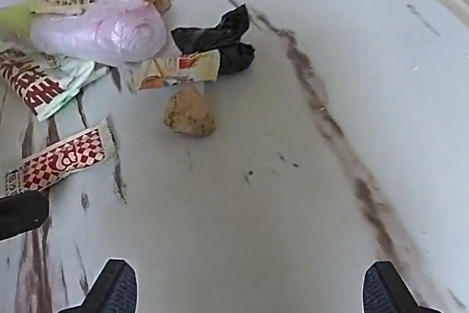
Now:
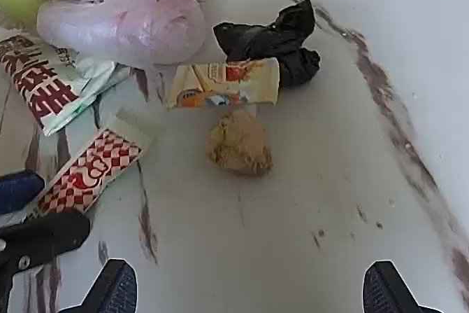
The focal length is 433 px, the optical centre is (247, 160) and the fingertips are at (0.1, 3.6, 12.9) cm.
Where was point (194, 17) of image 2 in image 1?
[156, 25]
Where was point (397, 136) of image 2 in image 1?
[314, 103]
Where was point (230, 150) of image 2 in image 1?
[180, 115]
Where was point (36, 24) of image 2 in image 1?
[30, 34]
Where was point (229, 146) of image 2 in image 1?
[179, 113]
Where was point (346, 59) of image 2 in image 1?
[278, 50]
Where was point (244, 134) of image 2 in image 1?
[191, 103]
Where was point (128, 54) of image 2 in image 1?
[104, 53]
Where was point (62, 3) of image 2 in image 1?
[51, 17]
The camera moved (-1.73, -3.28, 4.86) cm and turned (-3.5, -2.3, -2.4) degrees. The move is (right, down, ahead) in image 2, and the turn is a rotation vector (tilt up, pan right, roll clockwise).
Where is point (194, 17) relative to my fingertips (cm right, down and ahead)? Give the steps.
In image 1: (156, 25)
Lens distortion: too large to triangulate
Depth ~ 20.5 cm
Right of the camera ~ -2.6 cm
Down from the camera ~ -7.1 cm
From the fingertips = (right, down, depth) - fingertips = (-2.6, -7.1, 20.5) - (0.1, 3.6, 12.9) = (-2.7, -10.7, 7.6) cm
Between the fingers? no
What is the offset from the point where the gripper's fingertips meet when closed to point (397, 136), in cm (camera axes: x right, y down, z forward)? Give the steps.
In image 1: (314, 103)
Lens distortion: too large to triangulate
Depth ~ 17.6 cm
Right of the camera ~ 6.4 cm
Down from the camera ~ -1.0 cm
From the fingertips = (right, down, depth) - fingertips = (6.4, -1.0, 17.6) - (0.1, 3.6, 12.9) = (6.3, -4.6, 4.7) cm
Between the fingers? no
